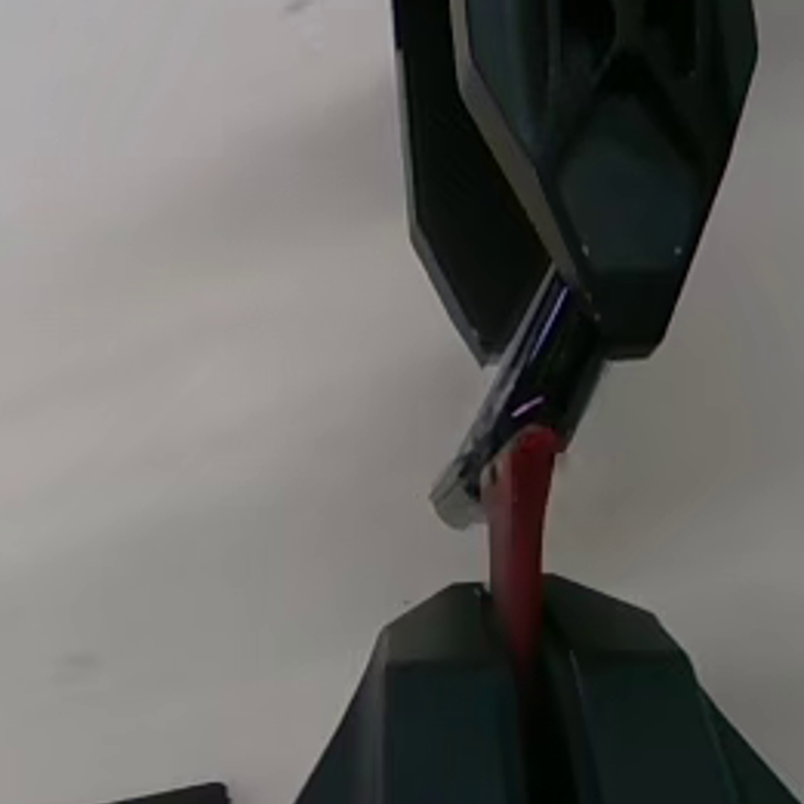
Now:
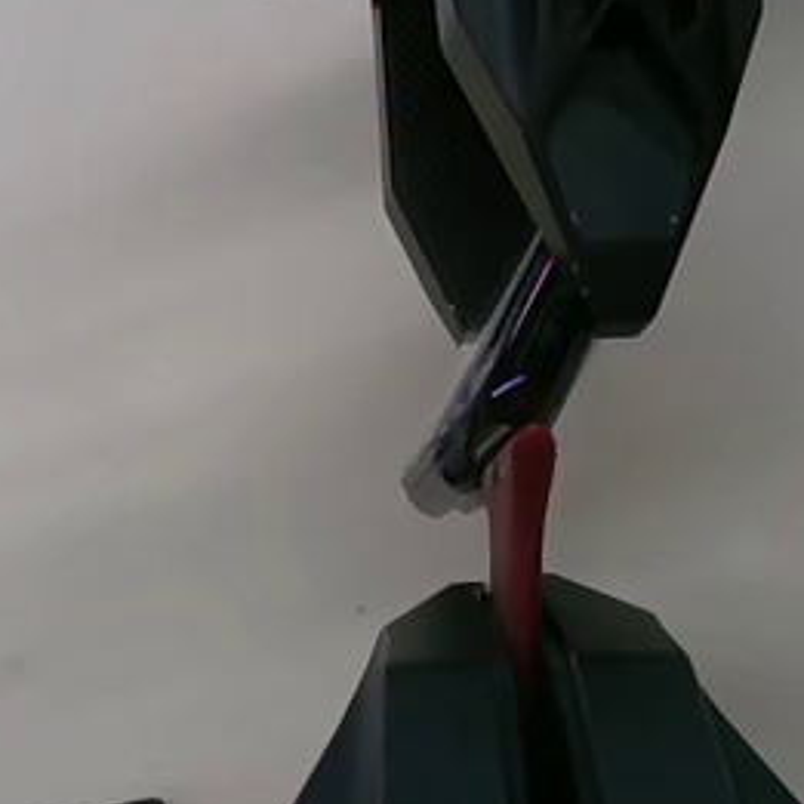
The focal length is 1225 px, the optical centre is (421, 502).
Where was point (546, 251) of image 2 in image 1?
[561, 280]
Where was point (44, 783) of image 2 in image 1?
[108, 774]
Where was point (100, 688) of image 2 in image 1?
[157, 685]
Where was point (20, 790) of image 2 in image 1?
[85, 779]
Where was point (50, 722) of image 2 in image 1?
[112, 717]
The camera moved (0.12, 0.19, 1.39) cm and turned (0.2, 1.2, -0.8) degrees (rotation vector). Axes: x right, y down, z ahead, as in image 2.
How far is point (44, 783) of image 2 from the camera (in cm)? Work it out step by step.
Match in image 1: (108, 774)
Lens distortion: small
With the camera's turn undone = (108, 774) rotated by (-0.2, -1.2, 0.8) degrees = (76, 775)
Shift in x = 76 - 44 = 32 px
Pixels from centre = 76 - 421 = -345 px
Depth = (focal length * move right - pixels from centre * move ahead) / shift = (1225 * 0.12 - (-345) * 1.39) / 32 = (147 - (-479.55)) / 32 = 626.55 / 32 = 19.6 cm
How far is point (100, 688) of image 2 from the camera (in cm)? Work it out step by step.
Match in image 1: (157, 685)
Lens distortion: small
With the camera's turn undone = (157, 685) rotated by (-0.2, -1.2, 0.8) degrees = (127, 686)
Shift in x = 127 - 100 = 27 px
Pixels from centre = 127 - 421 = -294 px
Depth = (focal length * move right - pixels from centre * move ahead) / shift = (1225 * 0.12 - (-294) * 1.39) / 27 = (147 - (-408.66)) / 27 = 555.66 / 27 = 20.6 cm
